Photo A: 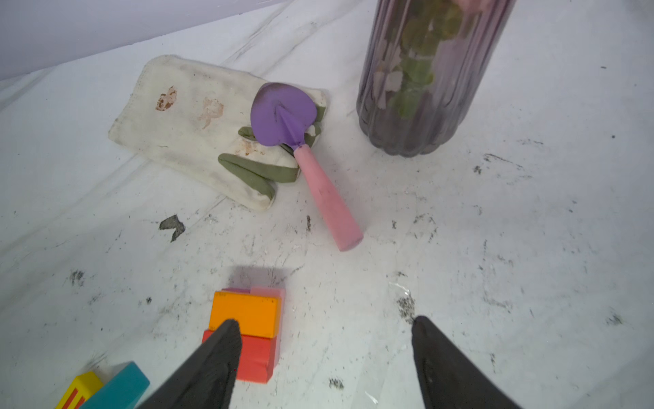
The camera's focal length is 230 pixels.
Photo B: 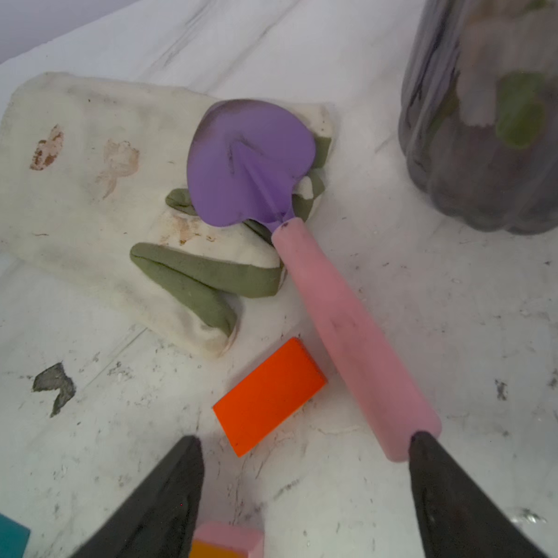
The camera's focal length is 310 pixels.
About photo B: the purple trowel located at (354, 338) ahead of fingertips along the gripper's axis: 3.9 cm
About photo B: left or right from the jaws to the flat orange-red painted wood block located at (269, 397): Left
